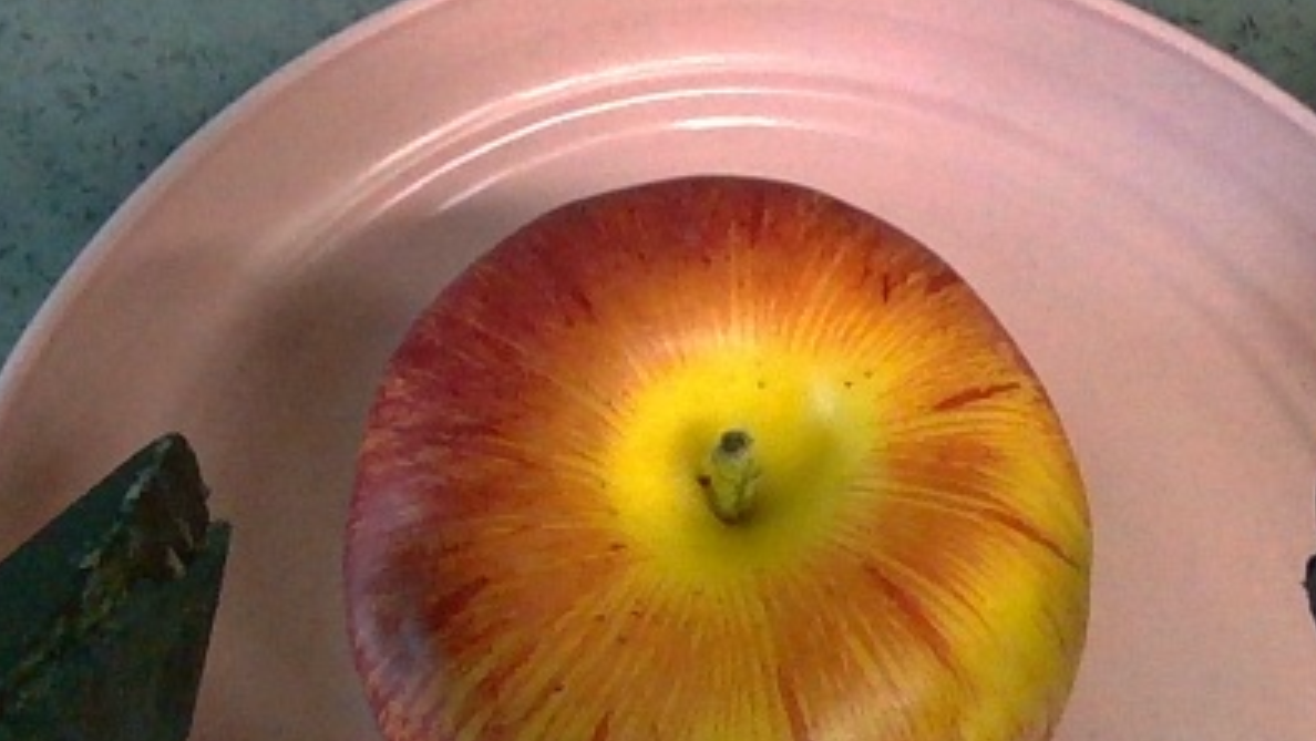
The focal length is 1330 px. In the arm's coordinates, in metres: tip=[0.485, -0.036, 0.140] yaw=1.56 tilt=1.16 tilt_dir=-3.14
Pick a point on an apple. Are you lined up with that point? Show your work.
Apple: pixel (722, 546)
Going straight down, the gripper lands at: (729, 503)
Offset right in the image ≈ -0.001 m
Offset up in the image ≈ -0.004 m
Image right, in the arm's axes = (cos(yaw), sin(yaw)) = (cos(1.56), sin(1.56)) = (0.011, 1.000)
Image up, in the arm's axes = (-sin(yaw), cos(yaw)) = (-1.000, 0.011)
Move = offset right · image right + offset up · image up = -0.001 · (0.011, 1.000) + (-0.004) · (-1.000, 0.011) = (0.004, -0.001) m
Goal = tip + move = (0.485, -0.036) + (0.004, -0.001) = (0.489, -0.037) m
Length of the move = √(0.004² + (-0.001)²) = 0.004 m
Lined up (within 0.02 m)? 0.004 < 0.02, so yes
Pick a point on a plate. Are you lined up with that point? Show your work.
Plate: pixel (1224, 290)
Going straight down, the gripper lands at: (729, 503)
Offset right in the image ≈ 0.072 m
Offset up in the image ≈ 0.052 m
Image right, in the arm's axes = (cos(yaw), sin(yaw)) = (cos(1.56), sin(1.56)) = (0.011, 1.000)
Image up, in the arm's axes = (-sin(yaw), cos(yaw)) = (-1.000, 0.011)
Move = offset right · image right + offset up · image up = 0.072 · (0.011, 1.000) + 0.052 · (-1.000, 0.011) = (-0.051, 0.073) m
Goal = tip + move = (0.485, -0.036) + (-0.051, 0.073) = (0.434, 0.037) m
Length of the move = √((-0.051)² + 0.073²) = 0.089 m
Lined up (within 0.02 m)? 0.089 ≥ 0.02, so no
